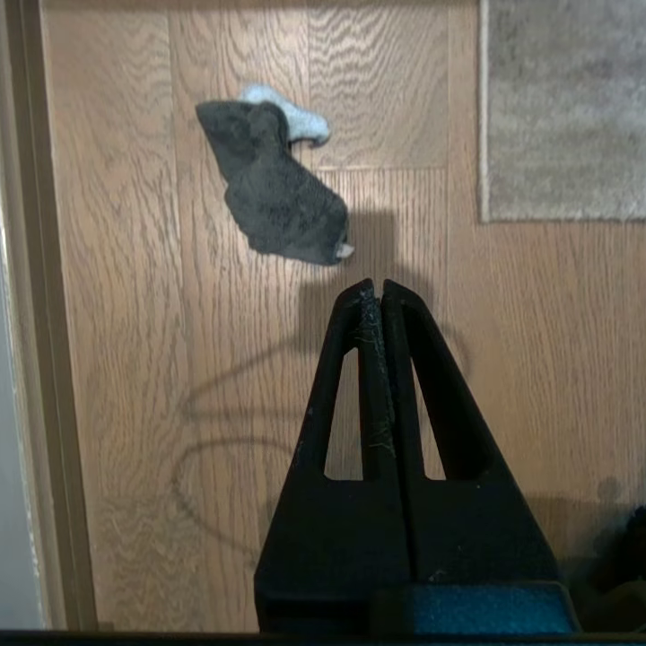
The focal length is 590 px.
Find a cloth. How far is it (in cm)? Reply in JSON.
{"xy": [274, 192], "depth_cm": 47.8}
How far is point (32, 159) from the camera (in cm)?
51.4
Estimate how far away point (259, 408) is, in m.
0.589
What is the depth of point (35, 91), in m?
0.519
